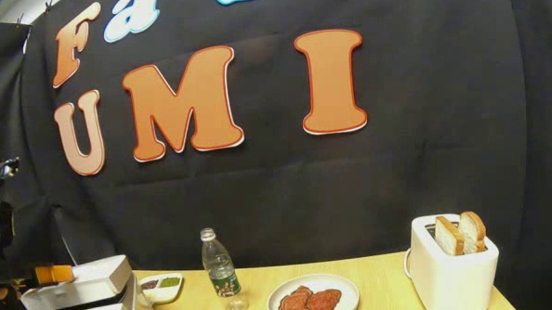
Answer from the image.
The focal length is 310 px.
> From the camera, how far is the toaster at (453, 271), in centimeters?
36 centimeters
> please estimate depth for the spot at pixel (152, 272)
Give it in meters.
0.89 meters
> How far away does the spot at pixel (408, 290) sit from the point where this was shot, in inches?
20 inches
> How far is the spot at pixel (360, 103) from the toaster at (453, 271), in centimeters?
50 centimeters
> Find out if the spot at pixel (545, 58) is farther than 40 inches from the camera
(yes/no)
No
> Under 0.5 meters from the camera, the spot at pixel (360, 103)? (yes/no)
No
